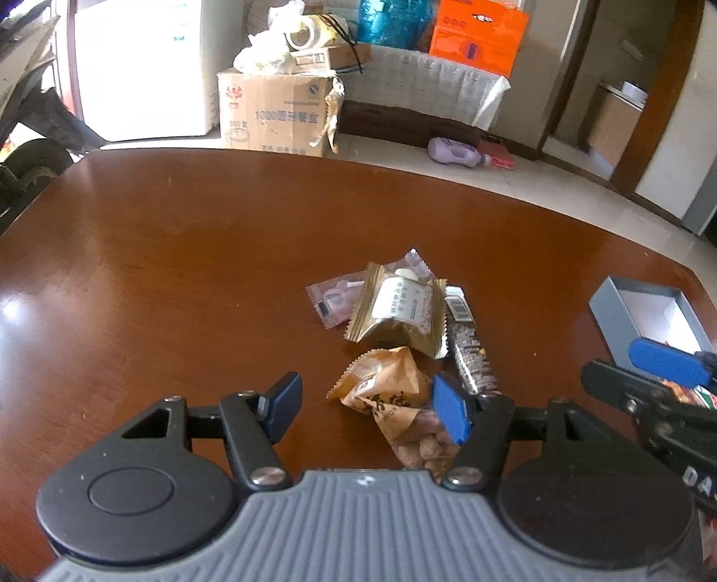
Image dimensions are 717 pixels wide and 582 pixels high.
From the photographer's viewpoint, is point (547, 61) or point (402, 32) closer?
point (402, 32)

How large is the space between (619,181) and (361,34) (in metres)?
2.294

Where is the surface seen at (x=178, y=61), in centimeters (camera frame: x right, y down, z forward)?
(-86.6, -110.0, 106.7)

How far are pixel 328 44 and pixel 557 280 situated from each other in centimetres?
122.8

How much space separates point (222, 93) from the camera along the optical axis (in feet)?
3.651

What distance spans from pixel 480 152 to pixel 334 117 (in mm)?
864

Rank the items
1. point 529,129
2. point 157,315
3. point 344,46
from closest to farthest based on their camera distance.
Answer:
point 157,315 < point 344,46 < point 529,129

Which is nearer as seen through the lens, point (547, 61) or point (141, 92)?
point (141, 92)

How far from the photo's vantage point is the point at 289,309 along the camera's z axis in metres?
0.242

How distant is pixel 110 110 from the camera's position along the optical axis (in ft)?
3.946

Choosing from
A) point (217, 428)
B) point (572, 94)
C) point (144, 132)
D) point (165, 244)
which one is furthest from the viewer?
point (572, 94)

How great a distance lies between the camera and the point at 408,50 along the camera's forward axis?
1247 millimetres

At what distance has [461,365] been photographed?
0.701 ft

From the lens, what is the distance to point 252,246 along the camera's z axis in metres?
0.281

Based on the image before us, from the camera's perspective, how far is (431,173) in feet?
4.629

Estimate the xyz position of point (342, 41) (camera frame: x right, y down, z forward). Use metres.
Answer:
(-0.085, -1.015, 1.026)

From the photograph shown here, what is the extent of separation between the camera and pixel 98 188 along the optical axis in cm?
32.1

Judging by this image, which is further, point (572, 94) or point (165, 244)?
point (572, 94)

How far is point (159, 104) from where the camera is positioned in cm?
122.9

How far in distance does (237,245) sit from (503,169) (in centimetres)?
174.8

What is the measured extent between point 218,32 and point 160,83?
1.272 feet

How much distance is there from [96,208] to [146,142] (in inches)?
62.52

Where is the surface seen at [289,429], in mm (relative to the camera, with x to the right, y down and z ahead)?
(-44, 80, 182)
